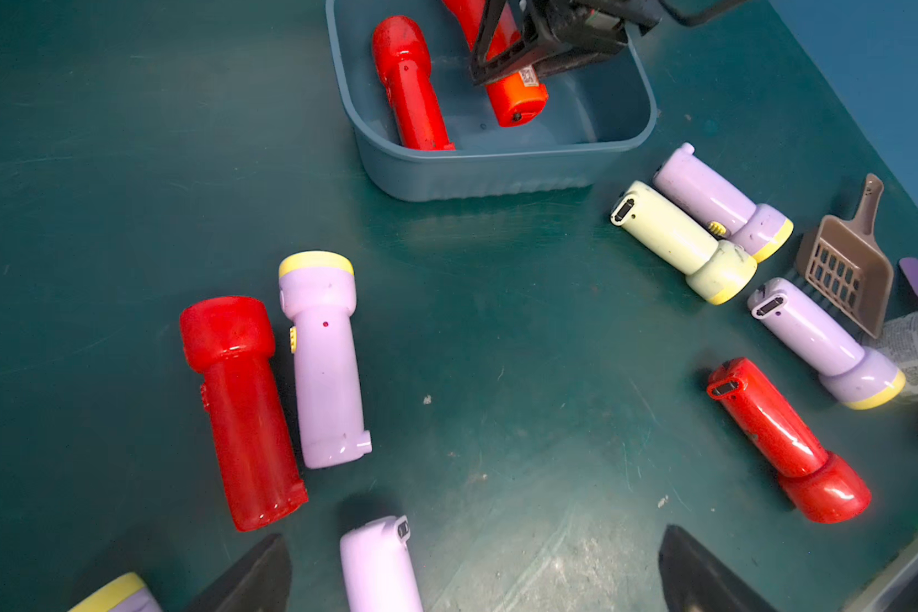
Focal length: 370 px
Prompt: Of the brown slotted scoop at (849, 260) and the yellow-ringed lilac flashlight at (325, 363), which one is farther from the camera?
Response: The brown slotted scoop

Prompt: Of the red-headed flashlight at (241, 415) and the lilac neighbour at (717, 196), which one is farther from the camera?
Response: The lilac neighbour

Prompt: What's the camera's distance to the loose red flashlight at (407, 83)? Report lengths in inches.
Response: 10.8 inches

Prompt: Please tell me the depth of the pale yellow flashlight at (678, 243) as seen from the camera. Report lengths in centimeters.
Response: 30.7 centimeters

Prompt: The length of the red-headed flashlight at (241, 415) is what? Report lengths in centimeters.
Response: 11.4 centimeters

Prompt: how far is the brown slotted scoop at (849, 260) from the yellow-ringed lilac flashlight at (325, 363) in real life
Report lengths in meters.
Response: 0.490 meters

